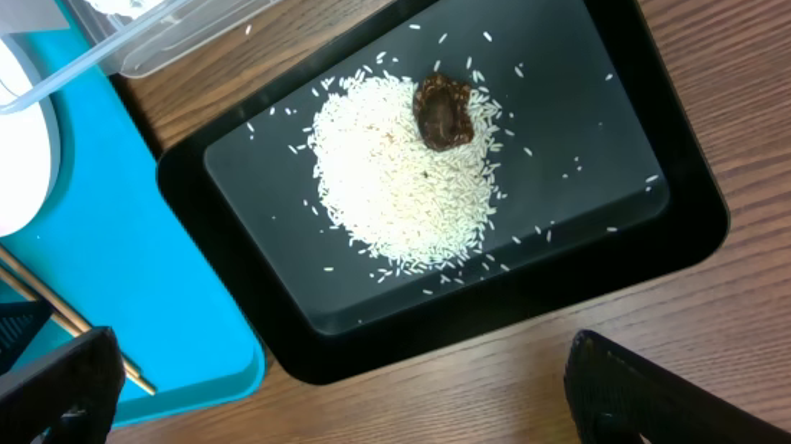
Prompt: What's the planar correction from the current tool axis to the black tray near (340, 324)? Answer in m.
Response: Left by 0.002 m; down by 0.164 m.

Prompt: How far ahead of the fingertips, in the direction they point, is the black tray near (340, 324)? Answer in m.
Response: Approximately 0.196 m.

